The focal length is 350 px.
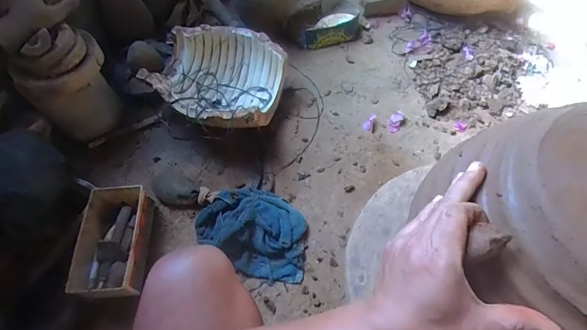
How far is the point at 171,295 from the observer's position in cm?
39.0

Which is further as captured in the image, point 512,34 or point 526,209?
point 512,34

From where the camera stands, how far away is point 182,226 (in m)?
0.87

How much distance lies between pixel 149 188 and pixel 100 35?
0.42 meters

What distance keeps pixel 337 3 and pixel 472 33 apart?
1.508 feet

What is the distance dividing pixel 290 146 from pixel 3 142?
2.090 ft

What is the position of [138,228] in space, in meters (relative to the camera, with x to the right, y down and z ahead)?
(-0.354, 0.147, 0.799)

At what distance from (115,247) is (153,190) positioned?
0.16m

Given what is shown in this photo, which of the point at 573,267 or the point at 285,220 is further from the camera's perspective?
the point at 285,220

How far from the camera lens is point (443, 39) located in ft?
3.68

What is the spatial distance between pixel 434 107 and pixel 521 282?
81.7 centimetres

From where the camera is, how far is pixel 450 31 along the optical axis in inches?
44.99

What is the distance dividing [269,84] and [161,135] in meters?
0.34

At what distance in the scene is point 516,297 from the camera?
11.00 inches

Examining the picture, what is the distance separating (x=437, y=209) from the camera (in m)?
0.29

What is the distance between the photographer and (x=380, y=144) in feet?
3.18

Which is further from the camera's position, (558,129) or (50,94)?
(50,94)

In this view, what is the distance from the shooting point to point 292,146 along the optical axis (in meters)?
0.96

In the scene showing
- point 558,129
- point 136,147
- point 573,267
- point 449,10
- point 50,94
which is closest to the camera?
point 573,267

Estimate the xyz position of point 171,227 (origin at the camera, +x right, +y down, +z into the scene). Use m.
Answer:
(-0.300, 0.153, 0.858)

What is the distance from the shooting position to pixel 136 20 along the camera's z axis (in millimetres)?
1040

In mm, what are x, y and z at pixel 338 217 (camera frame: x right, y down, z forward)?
(113, 131, 876)

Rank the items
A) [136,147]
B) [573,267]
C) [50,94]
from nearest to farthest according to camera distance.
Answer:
[573,267] → [50,94] → [136,147]
